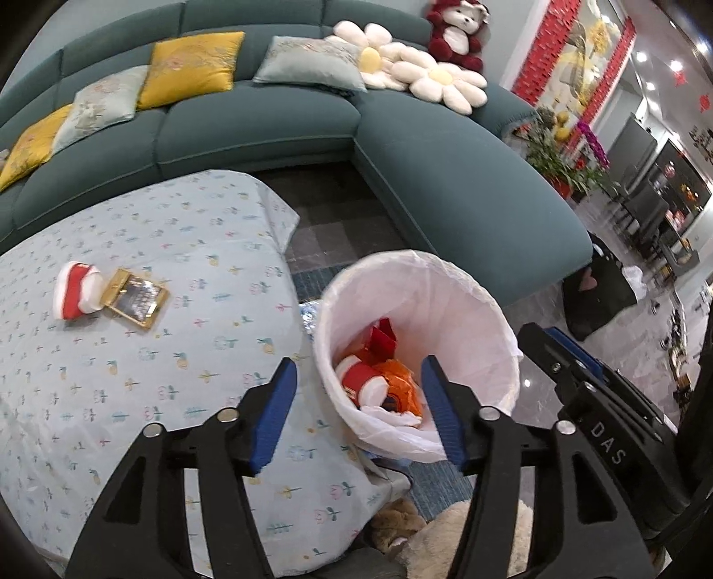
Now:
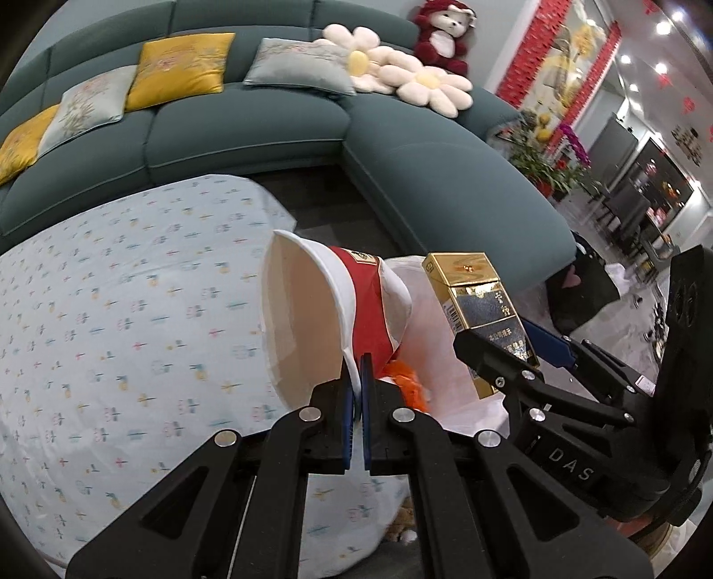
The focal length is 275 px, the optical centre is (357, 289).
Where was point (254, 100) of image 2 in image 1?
[263, 98]
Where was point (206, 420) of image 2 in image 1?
[183, 407]
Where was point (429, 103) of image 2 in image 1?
[442, 100]
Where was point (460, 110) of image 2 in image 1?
[474, 107]
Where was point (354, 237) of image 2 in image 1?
[365, 234]
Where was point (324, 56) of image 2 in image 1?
[334, 53]
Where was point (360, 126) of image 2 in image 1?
[370, 123]
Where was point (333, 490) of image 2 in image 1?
[301, 488]
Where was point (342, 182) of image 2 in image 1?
[355, 179]
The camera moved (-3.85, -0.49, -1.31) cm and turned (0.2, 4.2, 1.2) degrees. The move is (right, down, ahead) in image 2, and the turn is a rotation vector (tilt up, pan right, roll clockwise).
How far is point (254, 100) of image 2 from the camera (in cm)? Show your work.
In image 1: (263, 98)
Lens distortion: too large to triangulate
Estimated depth ≈ 70.4 cm
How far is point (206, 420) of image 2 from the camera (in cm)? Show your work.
In image 1: (183, 407)
Lens distortion: too large to triangulate
Estimated depth ≈ 20.8 cm
